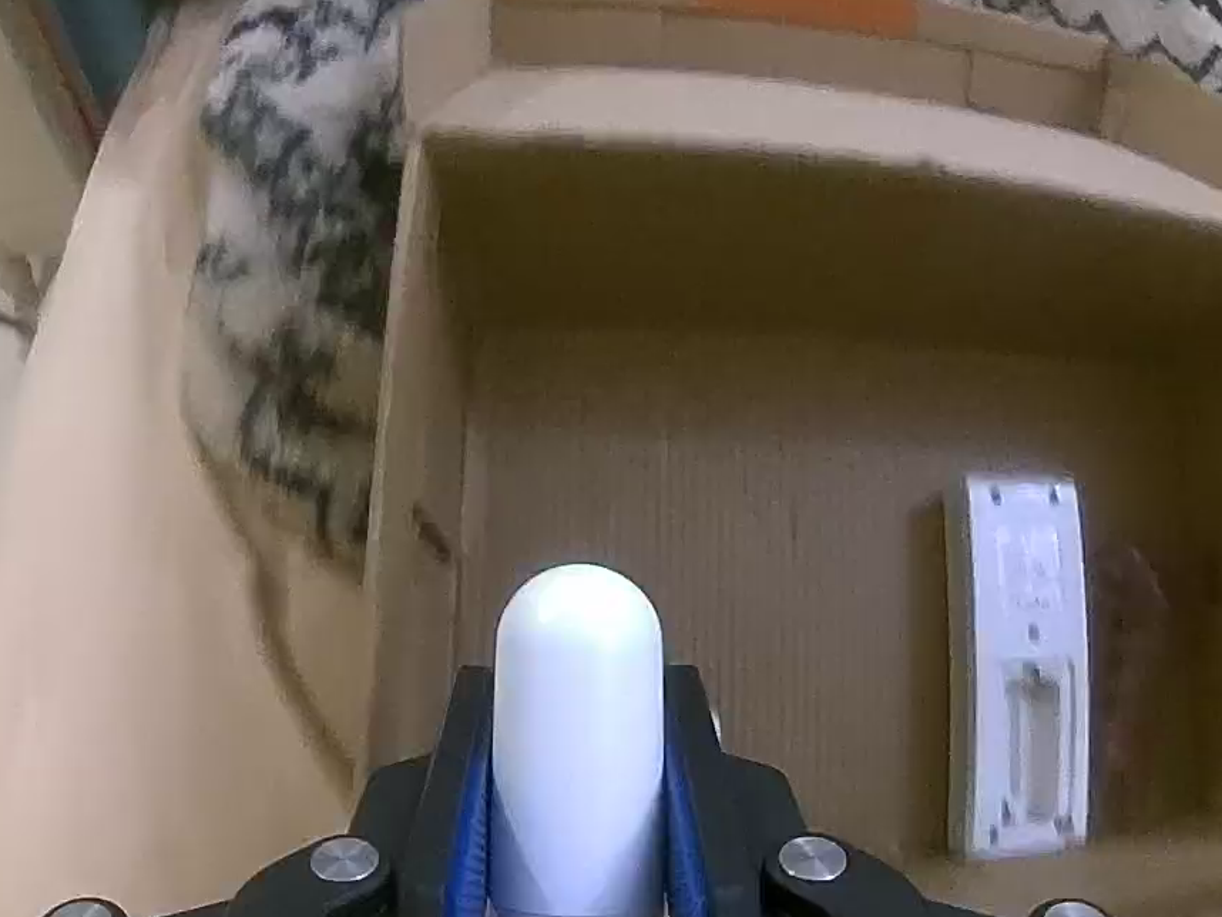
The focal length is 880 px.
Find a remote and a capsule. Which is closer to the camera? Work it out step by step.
Remote: pixel (1019, 659), depth ≈ 24.9 cm
Capsule: pixel (578, 772), depth ≈ 9.5 cm
Compare the depths: 9.5 < 24.9
Answer: capsule
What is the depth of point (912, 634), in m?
0.27
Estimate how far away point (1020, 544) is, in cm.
25.8
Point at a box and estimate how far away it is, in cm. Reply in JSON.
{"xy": [870, 235], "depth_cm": 22.9}
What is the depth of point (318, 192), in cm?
28.0
